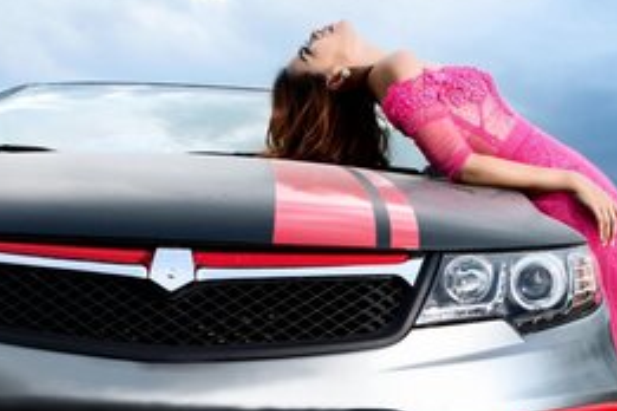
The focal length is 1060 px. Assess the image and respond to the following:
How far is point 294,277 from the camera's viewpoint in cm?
166

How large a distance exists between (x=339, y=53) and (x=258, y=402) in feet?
4.51

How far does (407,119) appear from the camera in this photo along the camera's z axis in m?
2.52

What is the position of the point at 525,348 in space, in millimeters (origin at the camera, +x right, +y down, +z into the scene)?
(356, 234, 1716)

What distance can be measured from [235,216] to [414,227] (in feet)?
0.99

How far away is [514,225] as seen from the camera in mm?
1896

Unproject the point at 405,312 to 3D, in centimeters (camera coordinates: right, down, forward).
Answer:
(15, 17, 168)

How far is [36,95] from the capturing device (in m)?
3.23

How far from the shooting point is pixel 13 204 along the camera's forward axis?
1.76 m

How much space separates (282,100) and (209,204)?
100cm

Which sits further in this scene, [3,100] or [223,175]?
[3,100]

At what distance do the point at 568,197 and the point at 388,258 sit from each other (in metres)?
0.95

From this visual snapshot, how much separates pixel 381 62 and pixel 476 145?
317 millimetres

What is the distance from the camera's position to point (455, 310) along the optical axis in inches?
67.5

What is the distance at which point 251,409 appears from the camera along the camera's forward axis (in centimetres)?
154

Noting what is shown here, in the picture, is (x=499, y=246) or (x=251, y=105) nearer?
(x=499, y=246)

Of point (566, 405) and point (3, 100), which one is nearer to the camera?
point (566, 405)

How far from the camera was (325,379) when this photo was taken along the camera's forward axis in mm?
1585

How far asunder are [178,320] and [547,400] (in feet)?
1.97

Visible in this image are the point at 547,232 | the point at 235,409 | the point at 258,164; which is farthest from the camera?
the point at 258,164

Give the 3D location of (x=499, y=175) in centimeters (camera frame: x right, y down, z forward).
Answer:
(43, -7, 238)

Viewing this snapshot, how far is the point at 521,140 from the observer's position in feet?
8.68

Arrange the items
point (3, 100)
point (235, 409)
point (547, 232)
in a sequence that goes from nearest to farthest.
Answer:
point (235, 409), point (547, 232), point (3, 100)
